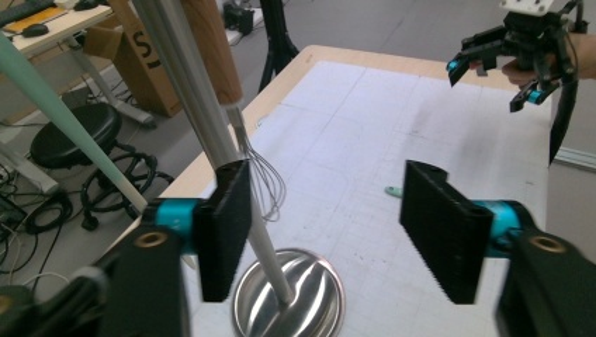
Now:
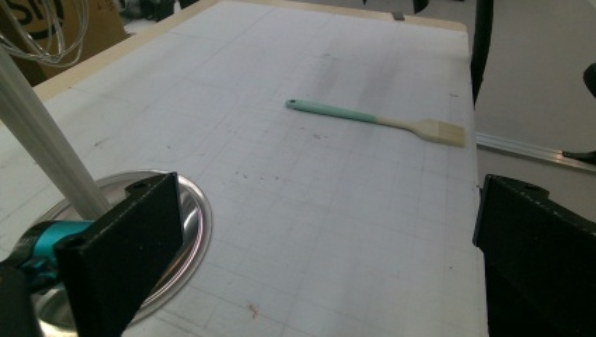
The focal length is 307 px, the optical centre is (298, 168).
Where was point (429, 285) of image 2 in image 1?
out of view
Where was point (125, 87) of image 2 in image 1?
[263, 166]
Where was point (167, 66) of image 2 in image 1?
[289, 144]
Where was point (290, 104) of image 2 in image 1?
[389, 191]
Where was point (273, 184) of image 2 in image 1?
[382, 266]
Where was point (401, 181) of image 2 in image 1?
hidden
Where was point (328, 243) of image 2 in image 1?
[423, 319]
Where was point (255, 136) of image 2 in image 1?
[364, 221]
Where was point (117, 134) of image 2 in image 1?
[267, 213]
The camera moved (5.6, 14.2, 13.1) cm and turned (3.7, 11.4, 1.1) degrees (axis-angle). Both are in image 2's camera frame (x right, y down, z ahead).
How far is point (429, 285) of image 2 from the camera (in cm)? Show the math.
In image 1: out of view, so can't triangulate
Depth by eye ≈ 21.5 cm
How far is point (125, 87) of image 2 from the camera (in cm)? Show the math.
In image 1: (263, 166)
Lens distortion: small
Corrected for the turn = (263, 166) rotated by (-3.7, -11.4, -1.1) degrees = (199, 188)
Parallax in y = 188 - 87 = 101 px
Pixels from centre = 188 - 168 = 20 px
Depth = (focal length × move down - pixels from centre × move ahead) / parallax = (307 × 14.2 - 20 × 13.1) / 101 = (4359.4 - 262) / 101 = 4097.4 / 101 = 40.6 cm
